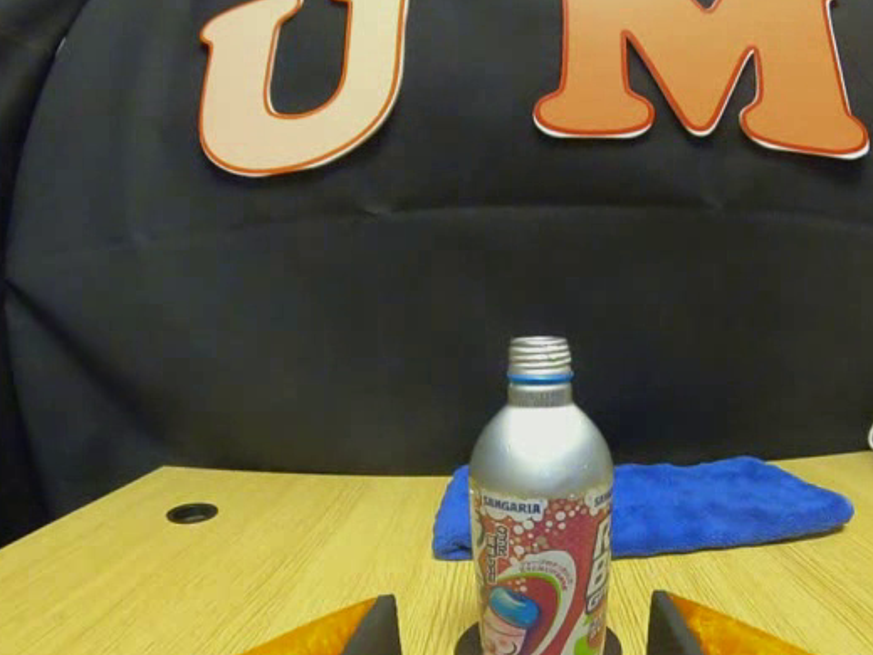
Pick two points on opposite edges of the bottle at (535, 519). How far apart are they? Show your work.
Physical span: about 5.3 cm
Opposite edges: (470, 519), (610, 519)
Apparent span = 610 - 470 = 140 px
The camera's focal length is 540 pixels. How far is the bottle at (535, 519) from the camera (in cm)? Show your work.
Distance = focal length * physical span / apparent span = 540 * 5.3 / 140 = 20.4 cm
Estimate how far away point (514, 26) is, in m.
0.42
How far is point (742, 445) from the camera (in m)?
0.53
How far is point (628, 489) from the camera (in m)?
0.43
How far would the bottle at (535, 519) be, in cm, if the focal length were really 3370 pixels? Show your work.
Distance = focal length * physical span / apparent span = 3370 * 5.3 / 140 = 127.6 cm
